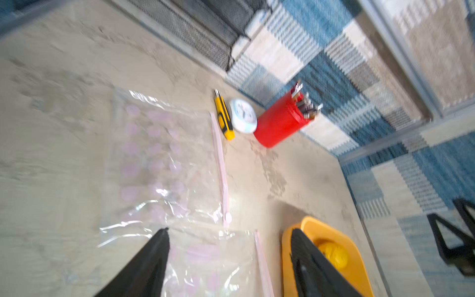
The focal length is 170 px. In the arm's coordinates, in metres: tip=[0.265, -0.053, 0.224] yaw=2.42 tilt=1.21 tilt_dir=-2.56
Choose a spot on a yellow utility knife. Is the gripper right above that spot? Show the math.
Yellow utility knife: pixel (223, 114)
Going straight down, the gripper lands at: (144, 263)
Offset right in the picture: about 0.110 m
Offset up in the picture: about 0.327 m
Picture right, in the arm's axes = (cos(yaw), sin(yaw)) = (cos(2.42), sin(2.42)) = (-0.751, 0.661)
Picture up, in the arm's axes = (-sin(yaw), cos(yaw)) = (-0.661, -0.751)
Move = offset right * picture right + offset up * picture up = 0.110 * (-0.751, 0.661) + 0.327 * (-0.661, -0.751) = (-0.299, -0.173) m
Target = tip + move = (0.265, -0.053) + (-0.299, -0.173) = (-0.034, -0.226) m
Distance to move = sqrt((-0.299)^2 + (-0.173)^2) = 0.345 m
Lined up (within 0.02 m)? 0.345 >= 0.02, so no
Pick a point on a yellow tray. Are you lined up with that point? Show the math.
Yellow tray: pixel (320, 233)
Going straight down, the gripper lands at: (144, 263)
Offset right in the picture: about 0.386 m
Offset up in the picture: about 0.067 m
Picture right, in the arm's axes = (cos(yaw), sin(yaw)) = (cos(2.42), sin(2.42)) = (-0.751, 0.661)
Picture up, in the arm's axes = (-sin(yaw), cos(yaw)) = (-0.661, -0.751)
Move = offset right * picture right + offset up * picture up = 0.386 * (-0.751, 0.661) + 0.067 * (-0.661, -0.751) = (-0.334, 0.205) m
Target = tip + move = (0.265, -0.053) + (-0.334, 0.205) = (-0.069, 0.152) m
Distance to move = sqrt((-0.334)^2 + 0.205^2) = 0.392 m
Lined up (within 0.02 m)? 0.392 >= 0.02, so no
